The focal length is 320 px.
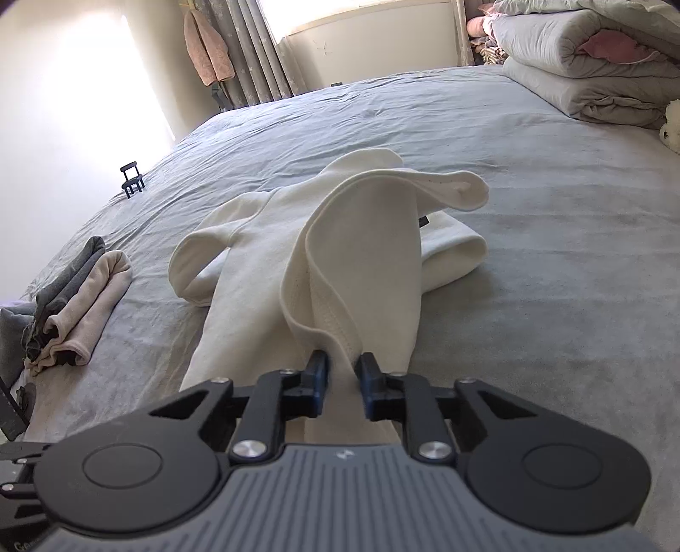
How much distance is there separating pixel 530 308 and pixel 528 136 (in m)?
0.37

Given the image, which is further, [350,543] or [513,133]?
[513,133]

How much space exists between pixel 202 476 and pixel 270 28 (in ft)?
8.68

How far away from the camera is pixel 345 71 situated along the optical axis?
6.784 feet

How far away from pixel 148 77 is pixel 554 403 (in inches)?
103.56

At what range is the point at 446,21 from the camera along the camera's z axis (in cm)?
158.8

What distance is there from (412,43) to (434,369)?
8.016 ft

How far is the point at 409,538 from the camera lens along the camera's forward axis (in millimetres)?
35

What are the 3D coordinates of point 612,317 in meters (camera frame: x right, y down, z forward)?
(0.203, 0.027, 0.172)

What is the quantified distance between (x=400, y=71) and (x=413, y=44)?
0.809ft

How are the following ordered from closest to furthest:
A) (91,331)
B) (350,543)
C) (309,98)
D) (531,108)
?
1. (350,543)
2. (91,331)
3. (531,108)
4. (309,98)

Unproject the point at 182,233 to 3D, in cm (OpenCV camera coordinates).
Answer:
(-26.5, -8.0, 47.3)

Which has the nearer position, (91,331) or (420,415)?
(420,415)

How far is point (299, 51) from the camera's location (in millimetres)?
1993

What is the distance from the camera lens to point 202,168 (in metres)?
0.77

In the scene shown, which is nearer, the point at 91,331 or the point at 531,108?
the point at 91,331

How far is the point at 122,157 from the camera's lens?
153.9 cm

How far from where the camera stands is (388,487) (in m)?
0.05

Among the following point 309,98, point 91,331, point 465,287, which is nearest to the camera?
point 465,287

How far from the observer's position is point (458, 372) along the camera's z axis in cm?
18.8

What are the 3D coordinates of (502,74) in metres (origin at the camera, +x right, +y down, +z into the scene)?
(0.569, -0.740, 0.844)

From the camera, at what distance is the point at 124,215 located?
0.73 m

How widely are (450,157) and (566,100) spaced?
0.36 meters
